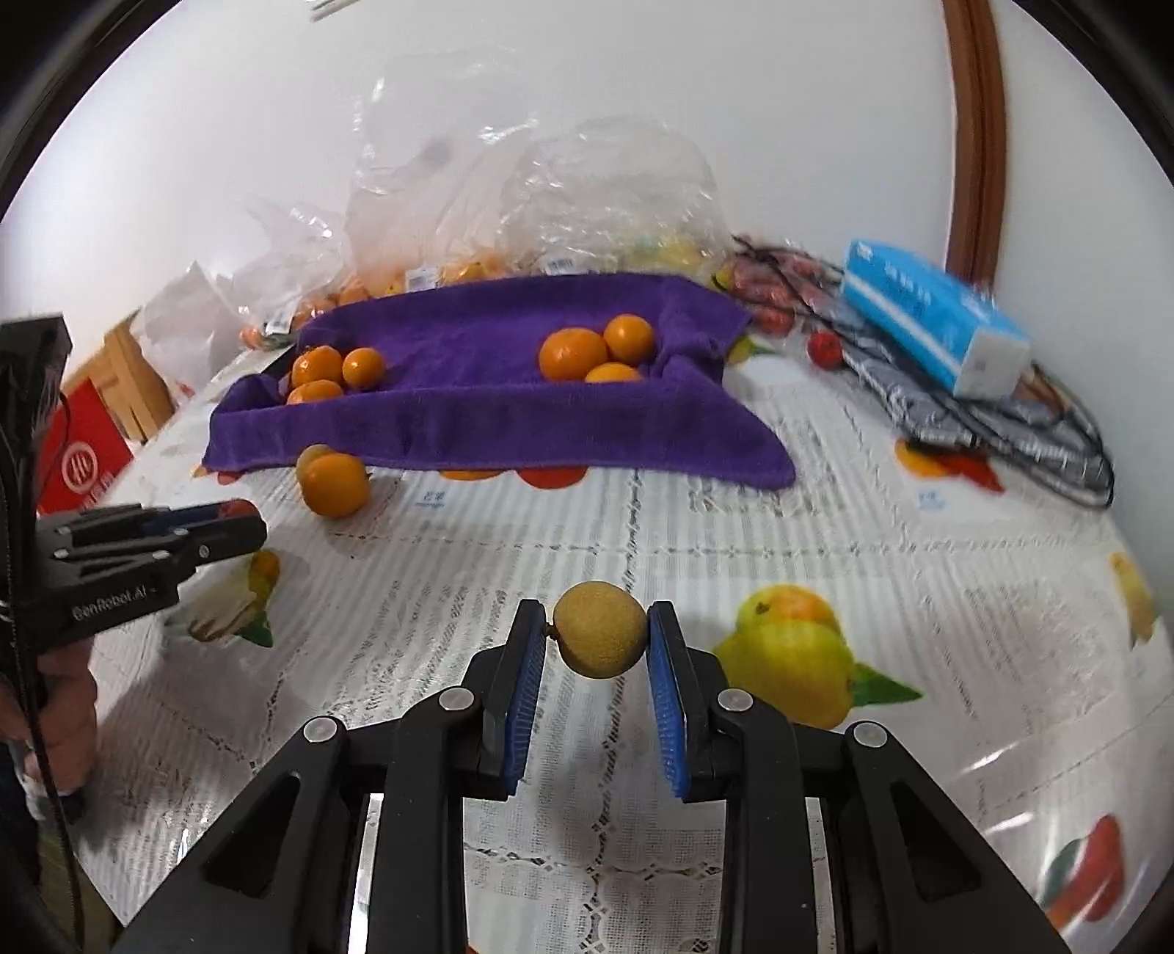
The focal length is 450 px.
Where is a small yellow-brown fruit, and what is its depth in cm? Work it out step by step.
Position in the image: (600, 637)
Edges: (563, 594), (633, 665)
Span in the image = √((633 − 563)² + (665 − 594)²) = 100 px
Real span ≈ 2.5 cm
Depth = focal length × real span ÷ span in the image = 450 × 2.5 ÷ 100 = 11.2 cm
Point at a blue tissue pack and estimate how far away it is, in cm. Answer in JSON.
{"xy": [932, 323], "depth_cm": 22.9}
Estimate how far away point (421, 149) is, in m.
0.259
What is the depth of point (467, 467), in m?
0.222
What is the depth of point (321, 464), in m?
0.192
